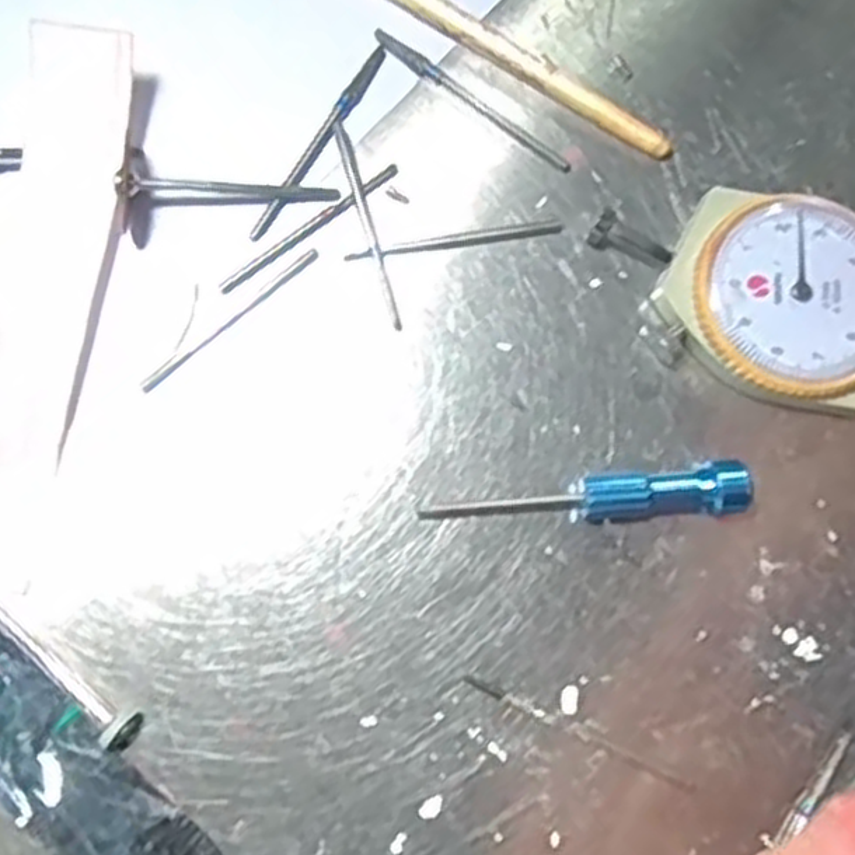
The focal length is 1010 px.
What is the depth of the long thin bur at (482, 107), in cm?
20.8
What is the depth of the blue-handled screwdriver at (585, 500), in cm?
18.6
